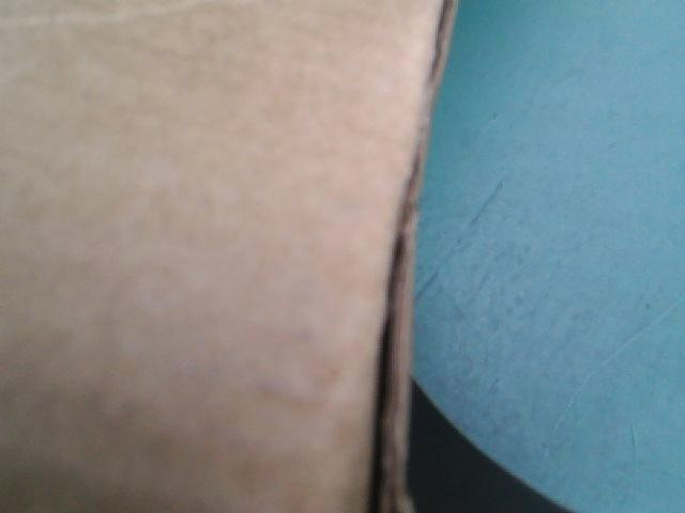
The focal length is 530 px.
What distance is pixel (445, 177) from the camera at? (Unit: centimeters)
24.6
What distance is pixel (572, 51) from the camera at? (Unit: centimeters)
25.9
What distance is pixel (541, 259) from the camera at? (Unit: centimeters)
22.9
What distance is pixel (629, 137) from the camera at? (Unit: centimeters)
24.2
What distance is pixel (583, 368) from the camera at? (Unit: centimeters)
21.4
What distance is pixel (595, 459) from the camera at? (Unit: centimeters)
20.3
